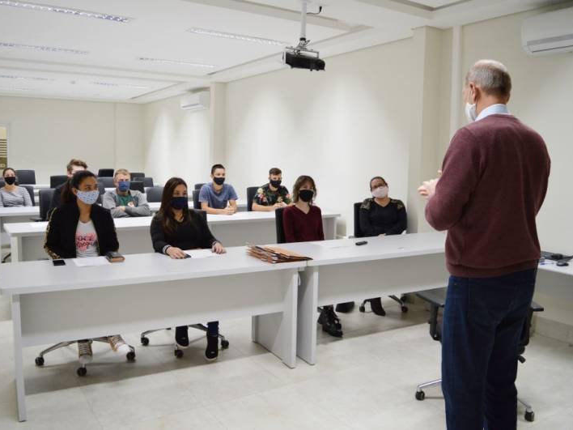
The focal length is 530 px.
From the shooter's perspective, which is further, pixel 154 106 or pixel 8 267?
pixel 154 106

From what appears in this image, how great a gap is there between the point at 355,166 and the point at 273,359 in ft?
11.0

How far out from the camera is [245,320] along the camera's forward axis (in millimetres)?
4813

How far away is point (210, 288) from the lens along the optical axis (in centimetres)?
351

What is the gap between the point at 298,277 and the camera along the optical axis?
3.69 metres

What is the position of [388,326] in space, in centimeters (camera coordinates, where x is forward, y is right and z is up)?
(477, 92, -100)

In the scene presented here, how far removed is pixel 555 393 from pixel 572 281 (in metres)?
1.14

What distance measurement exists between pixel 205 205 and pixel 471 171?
4828mm

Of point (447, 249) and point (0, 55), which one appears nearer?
point (447, 249)

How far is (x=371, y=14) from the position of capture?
4.91 meters

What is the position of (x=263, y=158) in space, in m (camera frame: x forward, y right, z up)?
(8.52, -0.37, 0.91)

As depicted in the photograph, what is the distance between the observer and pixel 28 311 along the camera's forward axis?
300 centimetres

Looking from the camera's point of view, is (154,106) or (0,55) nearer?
(0,55)

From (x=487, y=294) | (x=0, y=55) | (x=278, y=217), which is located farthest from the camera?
(x=0, y=55)

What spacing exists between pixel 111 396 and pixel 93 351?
33.1 inches

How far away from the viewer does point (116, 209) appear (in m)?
5.70

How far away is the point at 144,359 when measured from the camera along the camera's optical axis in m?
3.84

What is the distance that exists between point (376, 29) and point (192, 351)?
3.72 m

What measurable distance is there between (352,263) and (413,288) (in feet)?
2.27

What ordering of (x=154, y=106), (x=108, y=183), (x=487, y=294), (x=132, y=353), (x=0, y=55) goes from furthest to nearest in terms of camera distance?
(x=154, y=106) → (x=108, y=183) → (x=0, y=55) → (x=132, y=353) → (x=487, y=294)

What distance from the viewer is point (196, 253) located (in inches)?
147

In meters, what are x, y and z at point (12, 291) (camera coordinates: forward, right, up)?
(2.72, -1.41, -0.39)

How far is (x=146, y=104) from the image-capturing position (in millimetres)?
13923
